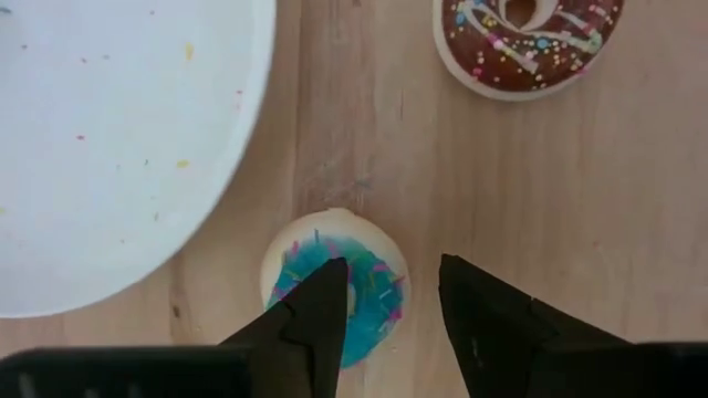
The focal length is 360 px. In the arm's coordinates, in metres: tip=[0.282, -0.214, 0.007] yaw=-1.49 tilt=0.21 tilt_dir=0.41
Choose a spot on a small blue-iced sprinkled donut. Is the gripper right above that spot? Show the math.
Small blue-iced sprinkled donut: at (376, 291)
Going straight down, the gripper lands at: (389, 262)
Gap right in the image ≈ -0.005 m
Gap up in the image ≈ -0.009 m
Image right, in the arm's axes = (cos(yaw), sin(yaw)) = (cos(-1.49), sin(-1.49)) = (0.081, -0.997)
Image up, in the arm's axes = (-sin(yaw), cos(yaw)) = (0.997, 0.081)
Move = gap right × image right + gap up × image up = -0.005 × (0.081, -0.997) + (-0.009) × (0.997, 0.081) = (-0.009, 0.004) m
New position = tip + move = (0.282, -0.214) + (-0.009, 0.004) = (0.273, -0.210) m
Length of the move = √((-0.009)² + 0.004²) = 0.010 m
Lined up (within 0.02 m)? 0.010 < 0.02, so yes
